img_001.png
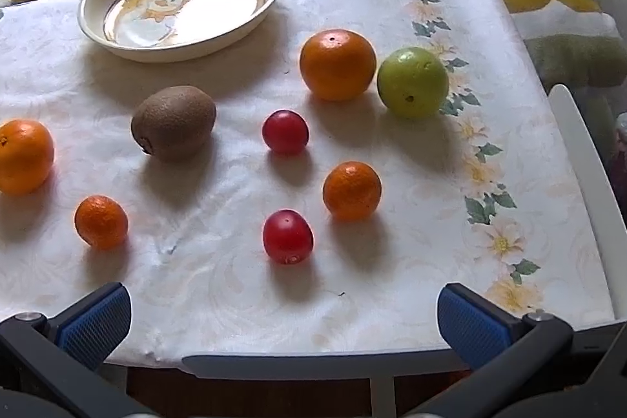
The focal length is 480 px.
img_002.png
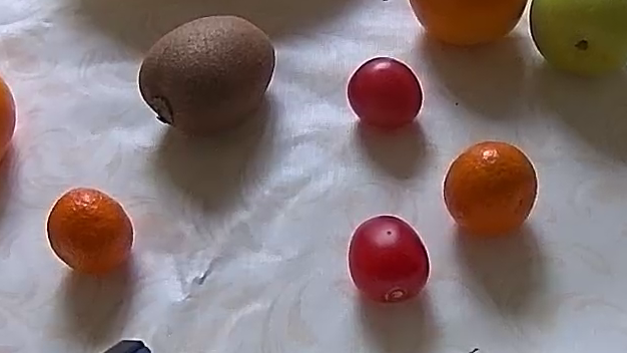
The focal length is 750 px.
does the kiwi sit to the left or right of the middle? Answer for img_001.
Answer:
left
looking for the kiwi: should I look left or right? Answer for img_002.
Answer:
left
